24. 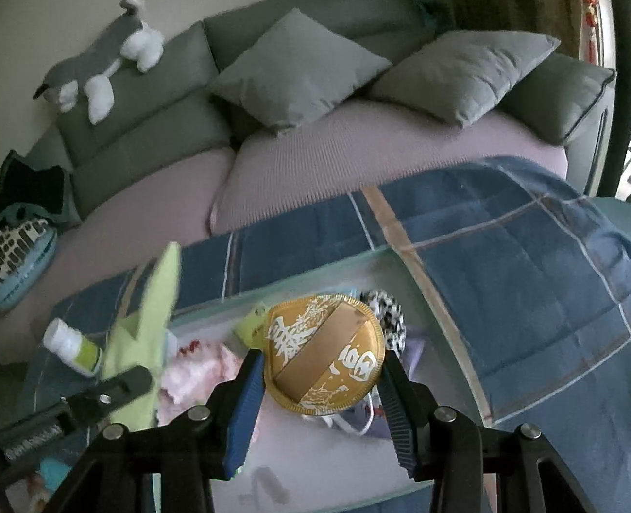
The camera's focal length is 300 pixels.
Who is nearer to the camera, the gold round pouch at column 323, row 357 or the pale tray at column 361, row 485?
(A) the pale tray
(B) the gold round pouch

B

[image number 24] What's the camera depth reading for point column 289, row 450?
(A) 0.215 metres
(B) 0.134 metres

A

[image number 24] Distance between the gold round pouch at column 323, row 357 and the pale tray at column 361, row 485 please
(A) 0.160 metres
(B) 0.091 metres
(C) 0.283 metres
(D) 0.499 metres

A

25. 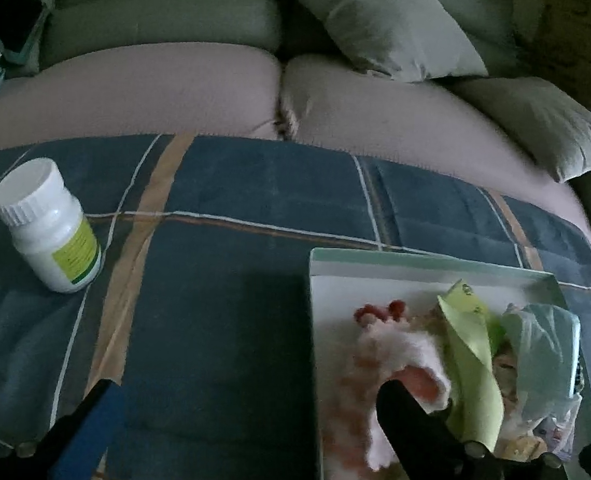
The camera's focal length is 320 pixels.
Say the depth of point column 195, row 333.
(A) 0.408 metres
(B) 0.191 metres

B

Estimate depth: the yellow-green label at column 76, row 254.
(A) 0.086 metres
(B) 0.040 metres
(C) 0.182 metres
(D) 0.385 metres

C

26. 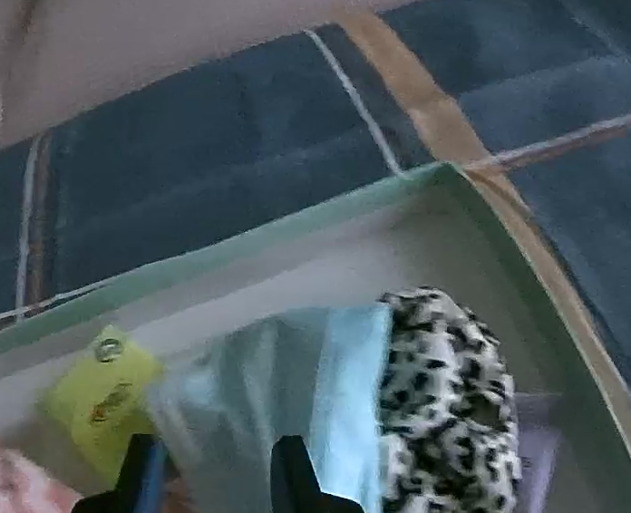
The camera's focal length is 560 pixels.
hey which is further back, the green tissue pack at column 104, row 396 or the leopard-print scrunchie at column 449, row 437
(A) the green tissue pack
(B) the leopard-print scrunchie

A

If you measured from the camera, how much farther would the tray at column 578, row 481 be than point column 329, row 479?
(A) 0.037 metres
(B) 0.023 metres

A

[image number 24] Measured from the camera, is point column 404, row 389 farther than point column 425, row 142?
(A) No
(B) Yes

A

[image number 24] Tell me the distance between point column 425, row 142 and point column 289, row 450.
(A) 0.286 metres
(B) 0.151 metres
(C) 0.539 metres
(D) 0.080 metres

C

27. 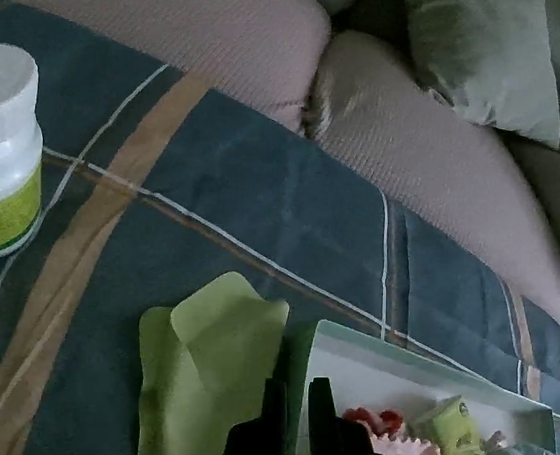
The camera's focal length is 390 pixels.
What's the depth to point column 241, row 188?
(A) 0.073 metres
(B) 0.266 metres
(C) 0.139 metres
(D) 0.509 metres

B

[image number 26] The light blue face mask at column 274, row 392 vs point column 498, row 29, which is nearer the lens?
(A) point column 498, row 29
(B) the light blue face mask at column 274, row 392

B

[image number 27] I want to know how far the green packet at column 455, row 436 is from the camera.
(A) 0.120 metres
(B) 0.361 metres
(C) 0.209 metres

C

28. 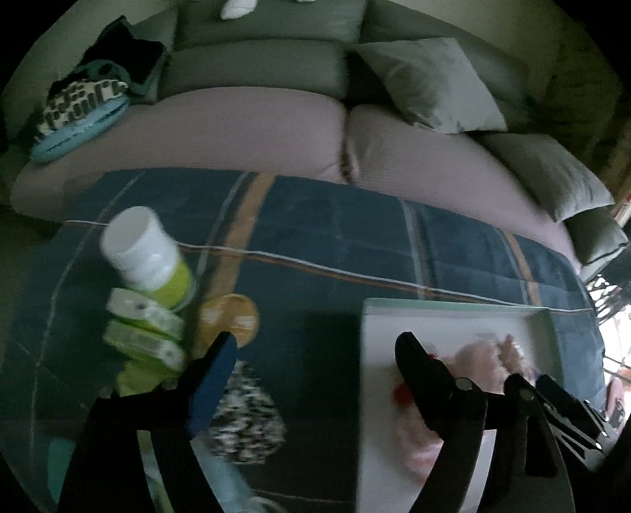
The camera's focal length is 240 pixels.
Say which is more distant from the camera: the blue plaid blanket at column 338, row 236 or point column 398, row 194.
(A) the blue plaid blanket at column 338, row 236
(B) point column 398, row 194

B

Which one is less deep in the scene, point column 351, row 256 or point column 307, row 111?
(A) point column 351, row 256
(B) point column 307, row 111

A

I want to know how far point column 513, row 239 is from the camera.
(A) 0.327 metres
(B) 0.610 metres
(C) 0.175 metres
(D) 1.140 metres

A

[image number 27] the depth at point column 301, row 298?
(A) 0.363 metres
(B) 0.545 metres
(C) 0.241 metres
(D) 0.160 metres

C

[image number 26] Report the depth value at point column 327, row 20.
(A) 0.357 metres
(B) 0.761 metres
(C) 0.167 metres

A

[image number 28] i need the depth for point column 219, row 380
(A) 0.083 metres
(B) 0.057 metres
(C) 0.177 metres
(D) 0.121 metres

A

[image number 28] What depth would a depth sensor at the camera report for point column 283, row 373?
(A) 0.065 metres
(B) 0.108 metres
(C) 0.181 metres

C

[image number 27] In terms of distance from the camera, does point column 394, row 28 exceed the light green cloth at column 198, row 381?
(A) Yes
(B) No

A

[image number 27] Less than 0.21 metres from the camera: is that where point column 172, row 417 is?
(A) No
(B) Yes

B

